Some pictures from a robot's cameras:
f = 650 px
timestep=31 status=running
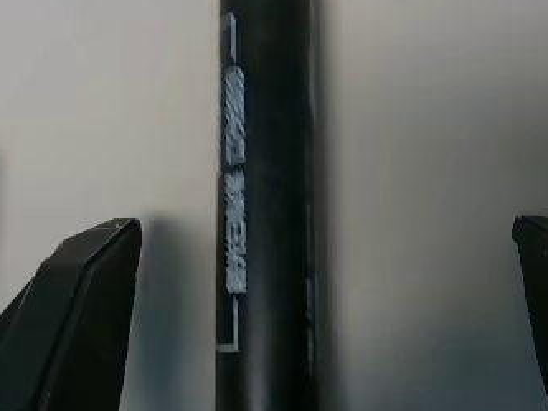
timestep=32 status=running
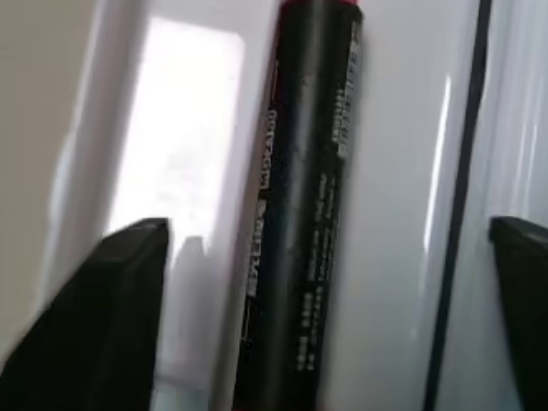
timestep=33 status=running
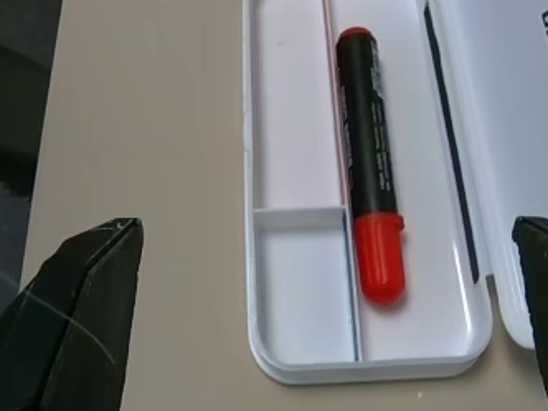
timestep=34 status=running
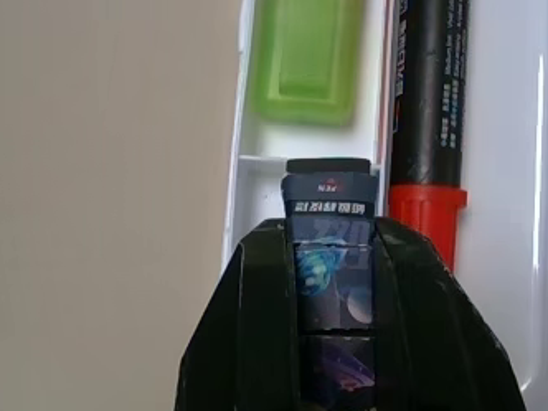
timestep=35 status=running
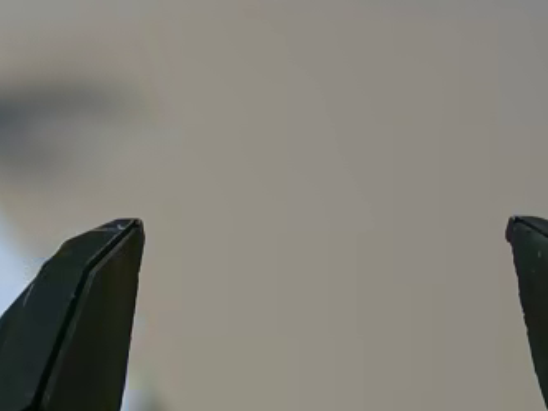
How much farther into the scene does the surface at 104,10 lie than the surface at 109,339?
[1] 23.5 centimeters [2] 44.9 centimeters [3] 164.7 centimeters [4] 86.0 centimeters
2
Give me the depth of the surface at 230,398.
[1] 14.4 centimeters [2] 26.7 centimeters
2
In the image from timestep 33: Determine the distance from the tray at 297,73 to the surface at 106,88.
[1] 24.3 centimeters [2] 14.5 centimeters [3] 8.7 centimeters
3
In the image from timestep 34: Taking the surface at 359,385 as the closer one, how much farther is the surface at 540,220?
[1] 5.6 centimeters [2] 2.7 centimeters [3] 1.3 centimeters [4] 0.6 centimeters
1
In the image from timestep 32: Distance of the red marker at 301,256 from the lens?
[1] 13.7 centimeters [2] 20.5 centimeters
1
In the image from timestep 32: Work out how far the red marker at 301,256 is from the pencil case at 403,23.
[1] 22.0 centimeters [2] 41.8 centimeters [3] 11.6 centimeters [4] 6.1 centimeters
4
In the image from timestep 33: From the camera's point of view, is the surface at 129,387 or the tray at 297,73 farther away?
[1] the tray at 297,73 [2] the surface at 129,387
1
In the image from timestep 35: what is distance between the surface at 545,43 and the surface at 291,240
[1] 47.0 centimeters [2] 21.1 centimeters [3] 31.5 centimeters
3
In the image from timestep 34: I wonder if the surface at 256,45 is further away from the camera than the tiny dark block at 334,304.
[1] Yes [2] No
1
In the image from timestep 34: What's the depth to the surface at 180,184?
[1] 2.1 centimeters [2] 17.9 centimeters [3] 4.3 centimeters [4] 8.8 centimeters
2
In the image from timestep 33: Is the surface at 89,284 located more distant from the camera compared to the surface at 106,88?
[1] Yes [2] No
2
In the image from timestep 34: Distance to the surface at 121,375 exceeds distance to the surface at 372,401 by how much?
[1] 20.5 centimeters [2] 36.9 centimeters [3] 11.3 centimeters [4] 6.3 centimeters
4
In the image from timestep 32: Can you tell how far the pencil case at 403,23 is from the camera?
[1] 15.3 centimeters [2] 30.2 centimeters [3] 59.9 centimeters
1
